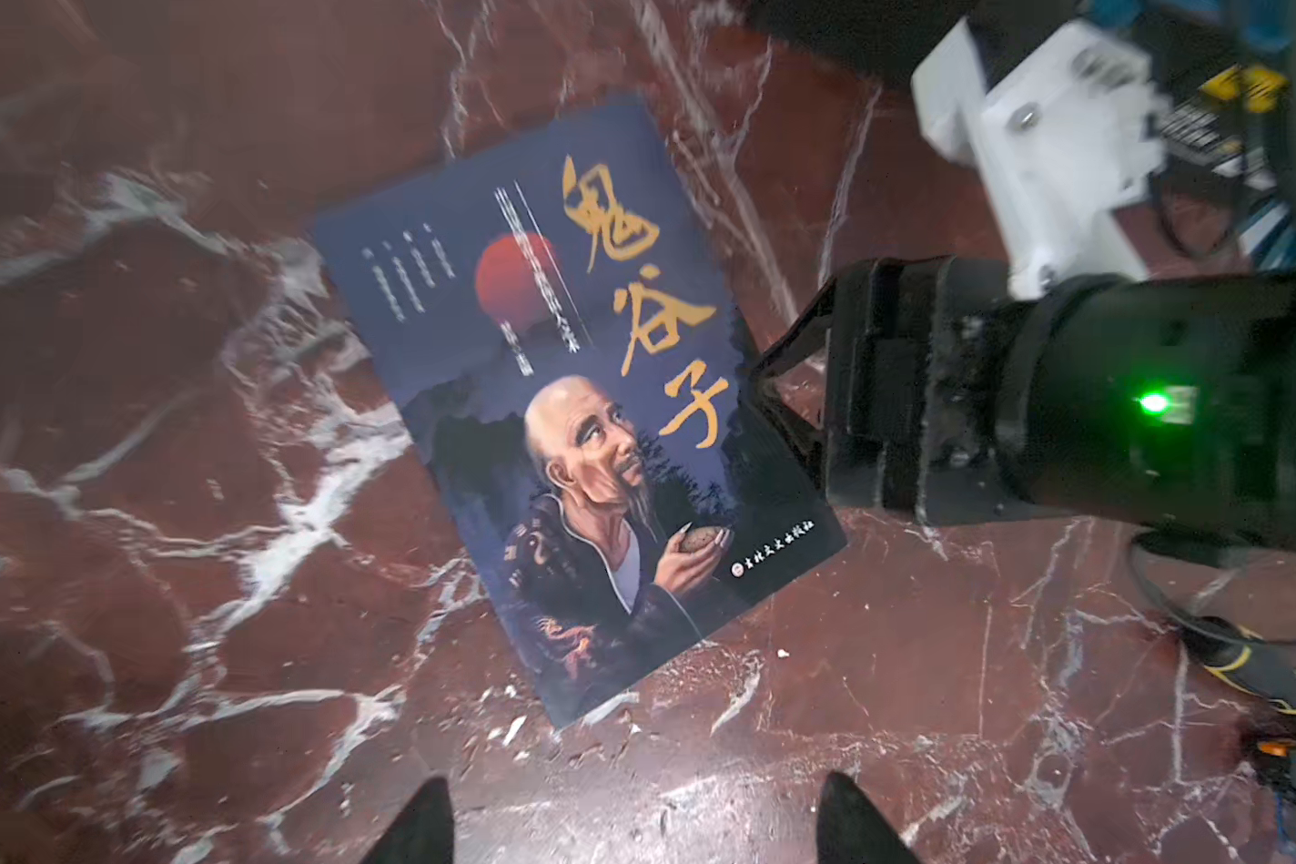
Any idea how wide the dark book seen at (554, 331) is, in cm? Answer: approximately 14.6cm
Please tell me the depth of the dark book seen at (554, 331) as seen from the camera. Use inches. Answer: approximately 10.0in
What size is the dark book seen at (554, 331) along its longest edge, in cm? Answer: approximately 20.9cm
